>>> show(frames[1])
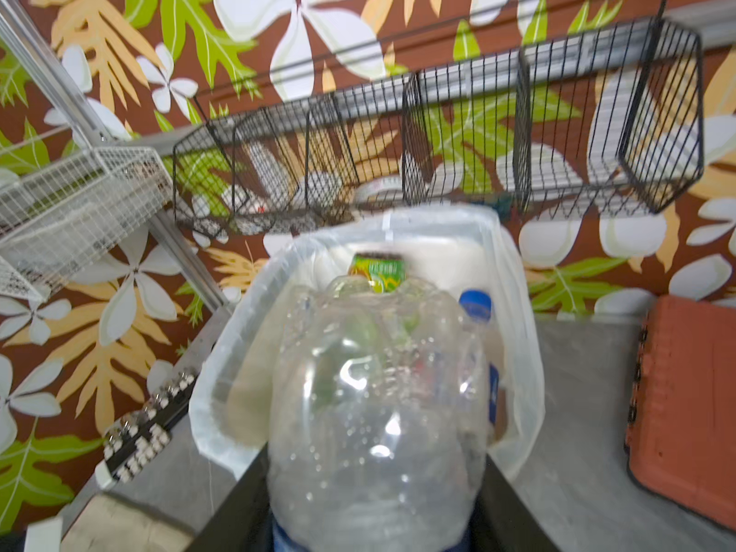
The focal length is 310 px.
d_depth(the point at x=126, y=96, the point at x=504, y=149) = 9.7 cm.
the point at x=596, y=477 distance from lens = 37.9 cm.
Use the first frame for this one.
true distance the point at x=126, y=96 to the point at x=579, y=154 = 70.8 cm.
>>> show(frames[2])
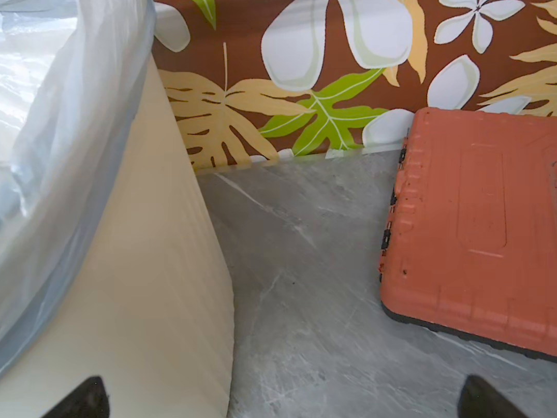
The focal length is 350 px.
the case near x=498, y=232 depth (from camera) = 32.9 cm.
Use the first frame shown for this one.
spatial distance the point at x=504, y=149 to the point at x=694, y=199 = 24.5 cm.
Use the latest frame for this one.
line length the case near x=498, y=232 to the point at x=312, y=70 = 27.8 cm.
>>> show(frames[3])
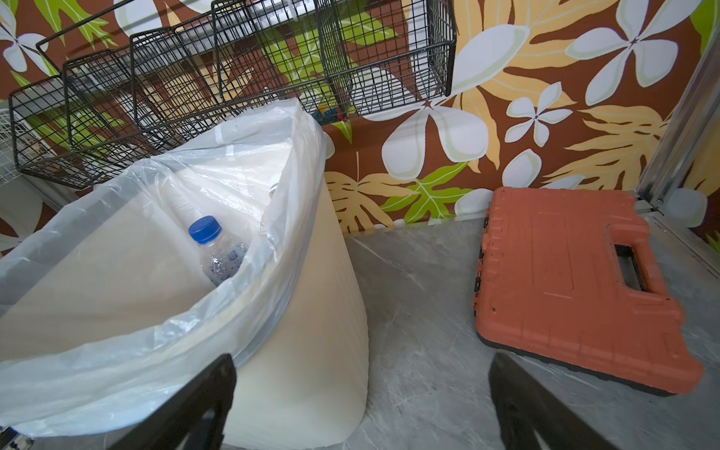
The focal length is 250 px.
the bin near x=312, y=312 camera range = 18.9 cm.
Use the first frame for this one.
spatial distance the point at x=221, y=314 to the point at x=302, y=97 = 57.7 cm.
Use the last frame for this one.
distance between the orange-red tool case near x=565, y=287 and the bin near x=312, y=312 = 31.3 cm.
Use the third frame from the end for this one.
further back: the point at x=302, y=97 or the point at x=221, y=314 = The point at x=221, y=314.
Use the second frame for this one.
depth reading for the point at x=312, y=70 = 45.0 cm.
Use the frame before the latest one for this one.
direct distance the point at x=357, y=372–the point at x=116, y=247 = 26.2 cm.
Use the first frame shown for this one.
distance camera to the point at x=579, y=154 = 40.2 cm.
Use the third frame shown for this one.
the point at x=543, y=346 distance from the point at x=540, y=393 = 27.7 cm.
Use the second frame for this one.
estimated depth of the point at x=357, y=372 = 32.9 cm.
